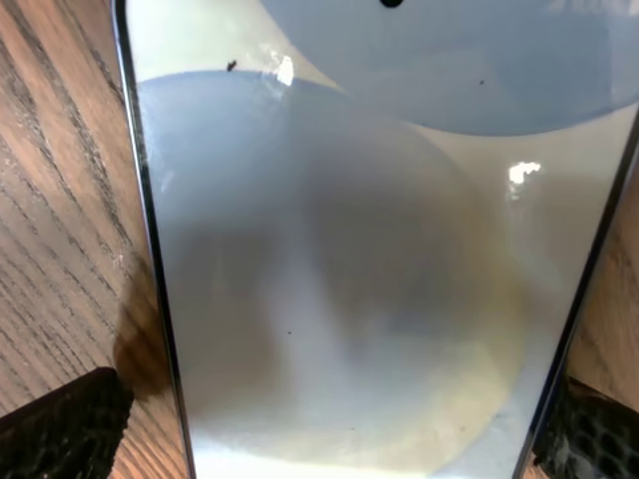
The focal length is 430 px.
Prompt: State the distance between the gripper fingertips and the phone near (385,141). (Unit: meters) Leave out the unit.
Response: 0.056

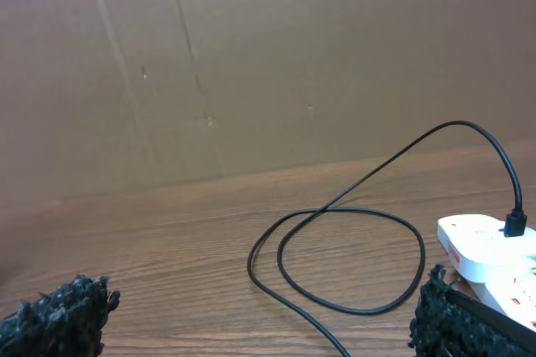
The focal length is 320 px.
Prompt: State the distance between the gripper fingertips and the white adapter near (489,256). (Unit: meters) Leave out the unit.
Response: 0.256

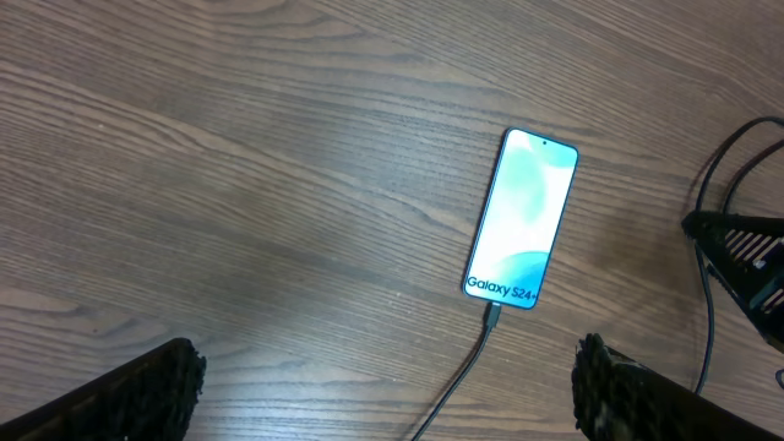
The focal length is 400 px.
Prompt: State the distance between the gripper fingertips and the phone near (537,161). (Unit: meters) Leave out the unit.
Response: 0.310

